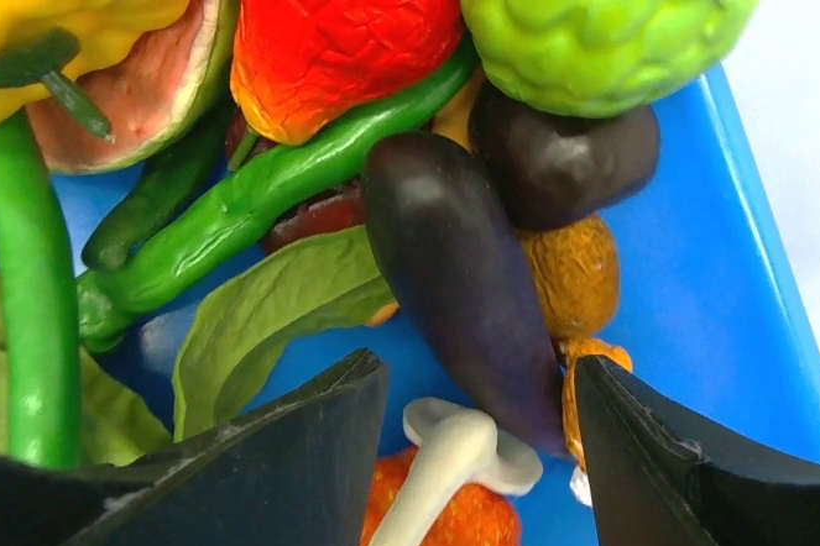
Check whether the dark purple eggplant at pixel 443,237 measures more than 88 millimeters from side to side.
no
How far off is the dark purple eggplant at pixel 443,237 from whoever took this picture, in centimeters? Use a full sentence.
The dark purple eggplant at pixel 443,237 has a depth from the camera of 15.4 centimeters.
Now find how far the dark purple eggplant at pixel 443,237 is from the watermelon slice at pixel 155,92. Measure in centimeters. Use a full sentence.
The straight-line distance between the watermelon slice at pixel 155,92 and the dark purple eggplant at pixel 443,237 is 9.0 centimeters.
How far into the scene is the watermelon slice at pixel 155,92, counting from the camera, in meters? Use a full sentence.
The camera is separated from the watermelon slice at pixel 155,92 by 0.147 meters.
